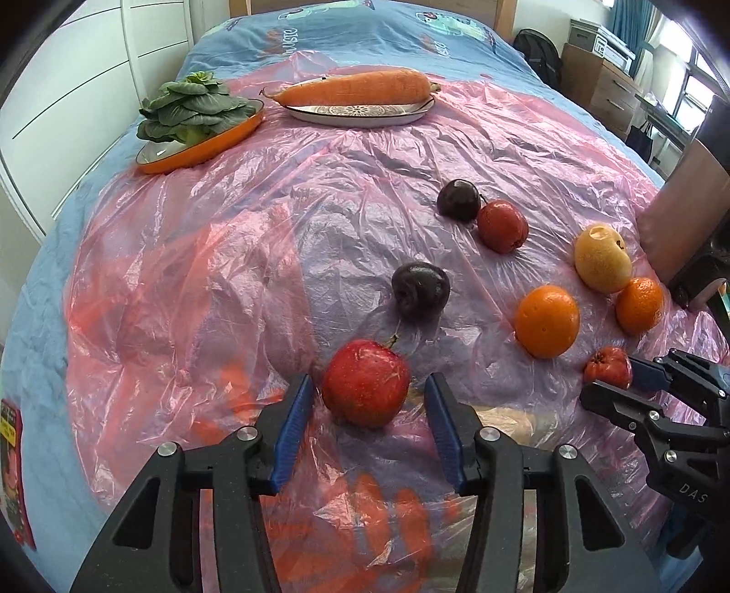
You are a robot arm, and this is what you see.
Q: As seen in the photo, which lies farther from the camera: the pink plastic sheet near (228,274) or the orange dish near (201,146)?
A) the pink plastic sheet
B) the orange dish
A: B) the orange dish
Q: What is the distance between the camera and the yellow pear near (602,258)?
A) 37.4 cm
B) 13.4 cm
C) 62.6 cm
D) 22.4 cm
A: B) 13.4 cm
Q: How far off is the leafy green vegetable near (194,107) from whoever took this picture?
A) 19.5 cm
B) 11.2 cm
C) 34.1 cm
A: A) 19.5 cm
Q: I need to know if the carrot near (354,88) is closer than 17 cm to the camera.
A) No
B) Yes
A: A) No
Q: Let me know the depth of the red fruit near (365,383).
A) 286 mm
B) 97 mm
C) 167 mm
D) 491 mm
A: B) 97 mm
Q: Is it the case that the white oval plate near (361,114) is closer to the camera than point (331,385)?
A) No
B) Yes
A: A) No
